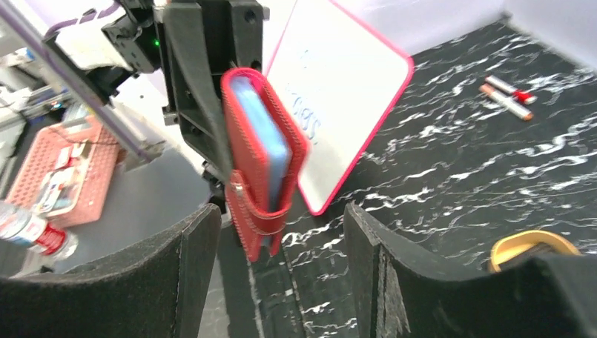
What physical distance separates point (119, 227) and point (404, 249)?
0.777m

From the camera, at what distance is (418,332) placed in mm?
65

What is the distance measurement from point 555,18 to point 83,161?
3.898 feet

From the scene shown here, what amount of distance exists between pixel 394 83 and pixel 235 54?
0.919 ft

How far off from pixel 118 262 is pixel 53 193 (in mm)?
895

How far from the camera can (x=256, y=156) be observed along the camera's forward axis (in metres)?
0.152

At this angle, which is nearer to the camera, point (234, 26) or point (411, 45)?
point (234, 26)

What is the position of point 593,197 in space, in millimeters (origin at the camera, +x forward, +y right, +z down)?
(495, 458, 44)

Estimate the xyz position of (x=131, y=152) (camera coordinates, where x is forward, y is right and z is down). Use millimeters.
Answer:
(827, -432, -43)

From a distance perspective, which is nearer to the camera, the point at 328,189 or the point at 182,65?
the point at 182,65

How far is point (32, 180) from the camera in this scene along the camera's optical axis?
81.3cm

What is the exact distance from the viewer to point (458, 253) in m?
0.494

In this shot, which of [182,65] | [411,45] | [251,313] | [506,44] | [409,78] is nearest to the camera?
[182,65]

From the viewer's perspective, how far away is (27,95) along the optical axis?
1.174 meters

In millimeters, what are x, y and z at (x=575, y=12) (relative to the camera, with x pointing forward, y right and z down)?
(668, 576, -326)

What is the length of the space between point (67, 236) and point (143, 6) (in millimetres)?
645

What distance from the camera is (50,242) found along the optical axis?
26.13 inches

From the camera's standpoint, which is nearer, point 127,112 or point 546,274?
point 546,274

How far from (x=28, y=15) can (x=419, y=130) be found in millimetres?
778

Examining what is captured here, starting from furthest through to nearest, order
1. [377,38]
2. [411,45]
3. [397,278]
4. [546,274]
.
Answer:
[411,45] > [377,38] > [397,278] > [546,274]

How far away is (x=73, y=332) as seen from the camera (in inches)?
2.16

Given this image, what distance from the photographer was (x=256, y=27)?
0.219 m

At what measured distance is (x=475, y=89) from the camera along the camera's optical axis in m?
0.699
